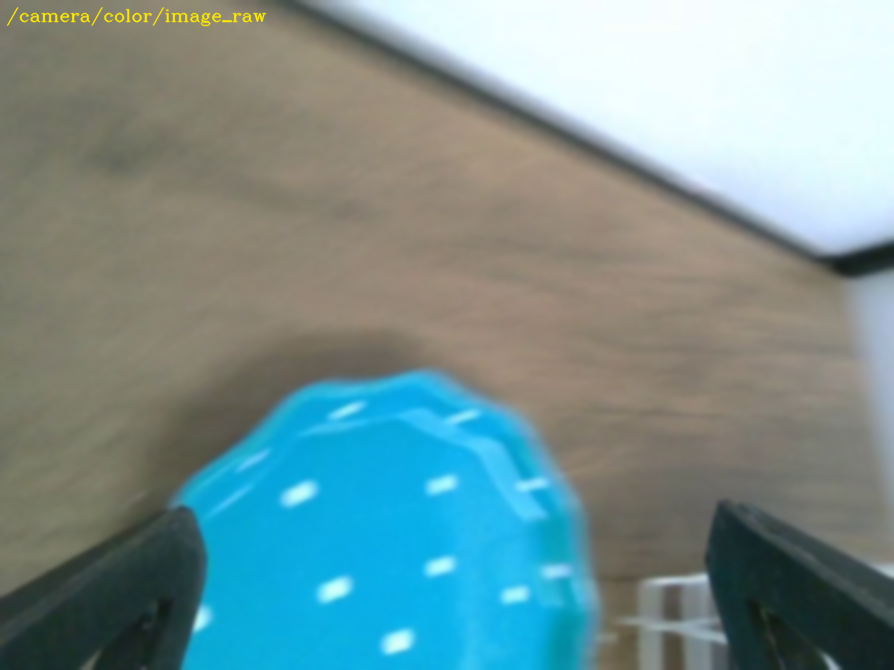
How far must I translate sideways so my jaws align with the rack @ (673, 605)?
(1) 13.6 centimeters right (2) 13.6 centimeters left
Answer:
1
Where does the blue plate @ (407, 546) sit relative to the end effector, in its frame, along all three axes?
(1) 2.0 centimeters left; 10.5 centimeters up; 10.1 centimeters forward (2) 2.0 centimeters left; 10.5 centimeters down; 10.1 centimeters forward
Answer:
2
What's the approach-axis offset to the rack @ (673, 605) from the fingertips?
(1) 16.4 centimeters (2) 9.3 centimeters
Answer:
1
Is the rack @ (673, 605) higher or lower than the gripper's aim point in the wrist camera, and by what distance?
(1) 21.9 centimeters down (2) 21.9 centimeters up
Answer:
1
